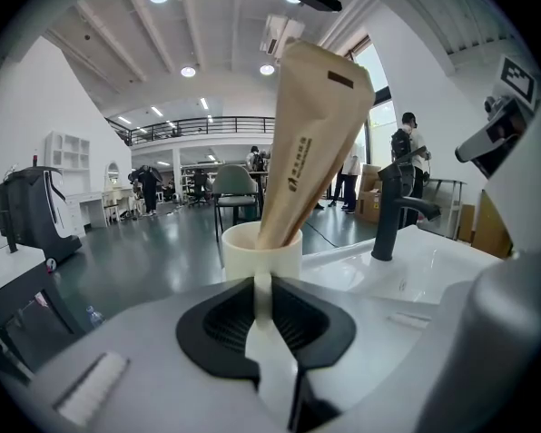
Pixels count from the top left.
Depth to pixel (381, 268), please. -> 213 millimeters
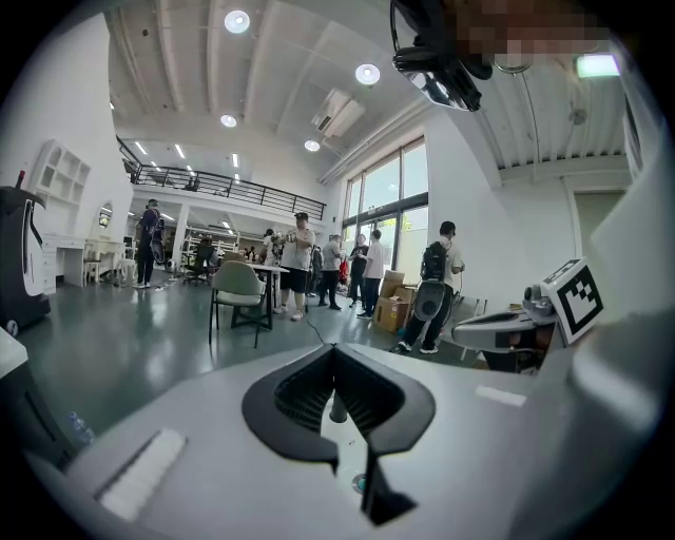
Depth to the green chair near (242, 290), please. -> 1239 millimeters
